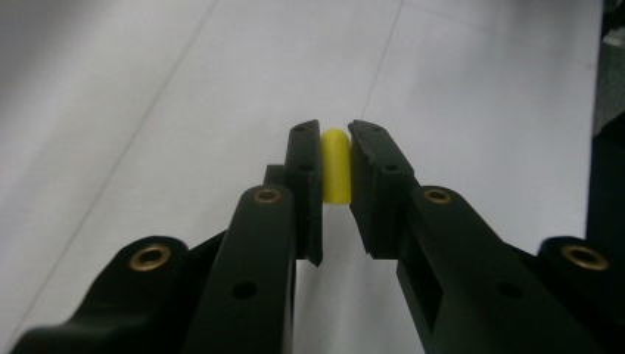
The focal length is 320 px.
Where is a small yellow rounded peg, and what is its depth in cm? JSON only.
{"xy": [336, 173], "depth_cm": 10.2}
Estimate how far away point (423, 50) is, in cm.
16.7
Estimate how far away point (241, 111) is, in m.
0.149
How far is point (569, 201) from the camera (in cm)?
14.5
